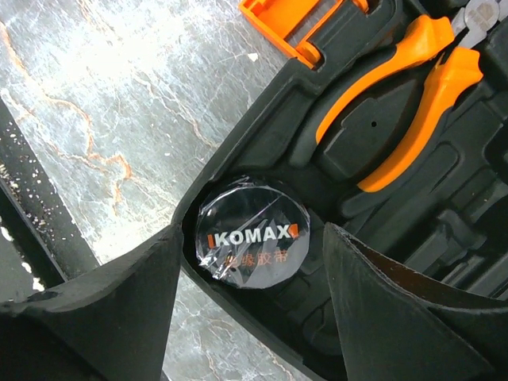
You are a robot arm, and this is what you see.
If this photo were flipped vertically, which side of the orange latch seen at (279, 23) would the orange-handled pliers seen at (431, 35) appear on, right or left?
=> Right.
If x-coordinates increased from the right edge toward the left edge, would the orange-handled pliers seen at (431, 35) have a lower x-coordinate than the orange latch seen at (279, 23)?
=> Yes.
